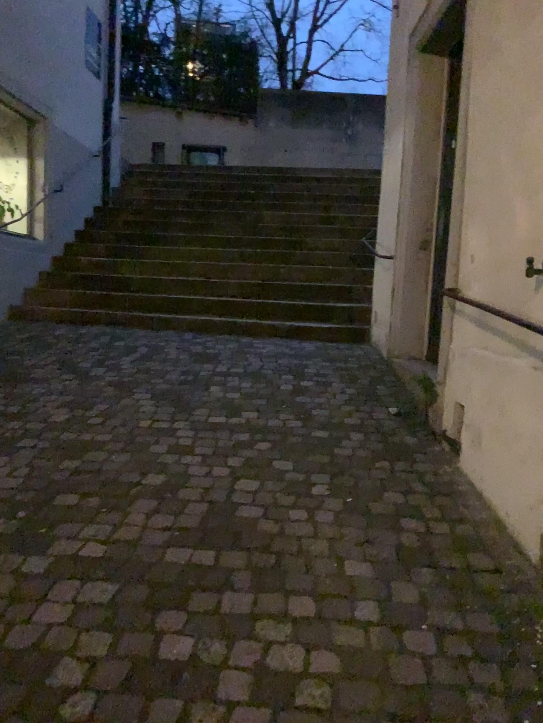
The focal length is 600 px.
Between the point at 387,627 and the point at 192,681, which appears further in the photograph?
the point at 387,627

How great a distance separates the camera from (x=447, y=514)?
7.60 ft

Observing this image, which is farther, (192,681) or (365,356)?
(365,356)

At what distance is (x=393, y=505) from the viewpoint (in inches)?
93.3

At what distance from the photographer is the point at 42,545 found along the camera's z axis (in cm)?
200

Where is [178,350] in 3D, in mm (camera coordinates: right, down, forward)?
(-702, -26, 4566)

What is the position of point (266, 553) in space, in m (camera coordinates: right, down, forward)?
(-0.02, 0.67, 2.00)

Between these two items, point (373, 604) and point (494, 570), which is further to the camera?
point (494, 570)

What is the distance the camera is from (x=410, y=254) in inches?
162

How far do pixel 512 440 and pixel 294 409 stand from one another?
55.9 inches

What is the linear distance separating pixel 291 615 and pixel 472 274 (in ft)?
5.58

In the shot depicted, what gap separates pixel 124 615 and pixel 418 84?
364 centimetres

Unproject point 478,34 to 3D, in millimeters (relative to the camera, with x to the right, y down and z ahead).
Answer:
(918, -1415, 2650)

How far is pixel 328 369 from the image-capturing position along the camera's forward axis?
13.6ft

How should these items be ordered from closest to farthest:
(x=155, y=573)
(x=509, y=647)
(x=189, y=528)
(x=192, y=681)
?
(x=192, y=681), (x=509, y=647), (x=155, y=573), (x=189, y=528)

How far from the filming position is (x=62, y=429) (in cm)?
301

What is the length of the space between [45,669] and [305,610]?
70 centimetres

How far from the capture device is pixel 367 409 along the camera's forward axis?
3441 millimetres

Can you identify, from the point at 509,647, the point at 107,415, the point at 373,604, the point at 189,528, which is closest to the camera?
the point at 509,647

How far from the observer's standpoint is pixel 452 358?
2.91m

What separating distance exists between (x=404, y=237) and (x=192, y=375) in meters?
1.74

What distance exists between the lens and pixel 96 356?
4324 mm

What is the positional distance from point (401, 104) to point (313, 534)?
3223 millimetres
